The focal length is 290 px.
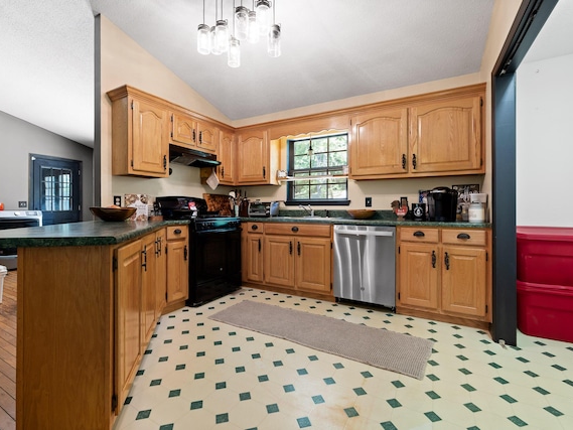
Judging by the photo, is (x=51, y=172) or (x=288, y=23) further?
(x=51, y=172)

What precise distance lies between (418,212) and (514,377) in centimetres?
159

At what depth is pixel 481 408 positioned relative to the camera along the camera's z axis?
1522 mm

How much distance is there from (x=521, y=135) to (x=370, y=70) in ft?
5.21

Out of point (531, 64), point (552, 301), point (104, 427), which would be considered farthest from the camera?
point (531, 64)

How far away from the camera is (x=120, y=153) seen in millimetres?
2895

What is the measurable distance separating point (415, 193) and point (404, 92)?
3.83ft

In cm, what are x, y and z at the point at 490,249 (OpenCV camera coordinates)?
(168, 28, 242)

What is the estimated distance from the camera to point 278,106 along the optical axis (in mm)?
4010

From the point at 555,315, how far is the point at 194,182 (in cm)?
394

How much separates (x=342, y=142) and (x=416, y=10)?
1.71m

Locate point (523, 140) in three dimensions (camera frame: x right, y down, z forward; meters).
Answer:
(2.22, -0.70, 2.77)

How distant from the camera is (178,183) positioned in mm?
3710

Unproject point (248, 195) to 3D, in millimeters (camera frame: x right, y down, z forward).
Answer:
(-593, -295, 4451)

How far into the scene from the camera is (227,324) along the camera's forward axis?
2543mm

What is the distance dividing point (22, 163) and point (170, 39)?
437 cm

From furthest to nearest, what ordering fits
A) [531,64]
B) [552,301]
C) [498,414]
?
[531,64] > [552,301] > [498,414]

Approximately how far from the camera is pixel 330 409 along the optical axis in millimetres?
1498

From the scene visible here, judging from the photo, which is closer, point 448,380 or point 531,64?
point 448,380

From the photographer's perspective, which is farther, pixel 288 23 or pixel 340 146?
pixel 340 146

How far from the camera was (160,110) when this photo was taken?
308 centimetres

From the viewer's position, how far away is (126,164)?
2.84 metres

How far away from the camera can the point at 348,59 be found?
309 cm
